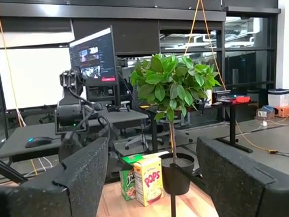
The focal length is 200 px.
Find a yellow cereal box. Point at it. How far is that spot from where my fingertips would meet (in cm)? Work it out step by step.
Where the fingertips would meet: at (155, 144), depth ≈ 10.9 cm
Yellow cereal box: at (150, 177), depth ≈ 57.3 cm
Forward = object depth - fingertip depth = 57.3 - 10.9 = 46.4 cm
Right of the fingertips ≈ 2.9 cm
Down from the fingertips ≈ 17.6 cm
Total distance = √(forward² + right² + down²) = √(46.4² + 2.9² + 17.6²) = 49.7 cm
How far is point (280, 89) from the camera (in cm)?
477.9
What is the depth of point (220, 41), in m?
4.30
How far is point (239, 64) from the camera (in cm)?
473.0
